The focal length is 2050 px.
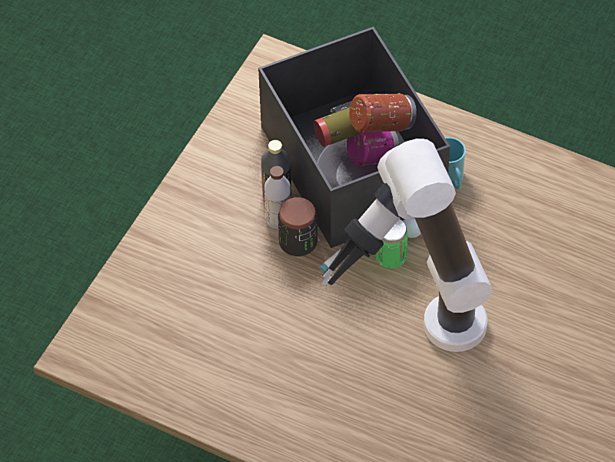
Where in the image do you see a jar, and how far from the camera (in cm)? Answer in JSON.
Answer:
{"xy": [297, 226], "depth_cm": 465.4}

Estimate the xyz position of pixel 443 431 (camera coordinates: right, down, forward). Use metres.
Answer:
(0.298, 0.437, 4.470)

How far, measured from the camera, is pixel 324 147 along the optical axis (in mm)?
4933

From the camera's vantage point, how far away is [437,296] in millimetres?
4641

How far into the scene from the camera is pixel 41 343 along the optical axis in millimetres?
5611

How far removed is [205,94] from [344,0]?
0.560 metres

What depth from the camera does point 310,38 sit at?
625.2 cm

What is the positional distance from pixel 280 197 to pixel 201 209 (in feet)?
0.766

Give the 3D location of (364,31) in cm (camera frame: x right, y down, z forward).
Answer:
(13.6, -47.2, 486.1)

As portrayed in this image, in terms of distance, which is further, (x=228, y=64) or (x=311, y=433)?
(x=228, y=64)

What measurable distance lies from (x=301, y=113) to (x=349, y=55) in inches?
7.77

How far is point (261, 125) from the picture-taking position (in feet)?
16.287

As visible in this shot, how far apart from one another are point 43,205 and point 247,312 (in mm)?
1403

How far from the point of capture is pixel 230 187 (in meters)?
4.869

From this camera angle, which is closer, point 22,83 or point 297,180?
point 297,180

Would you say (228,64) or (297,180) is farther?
(228,64)

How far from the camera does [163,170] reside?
595.8cm

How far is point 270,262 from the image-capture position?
186.59 inches
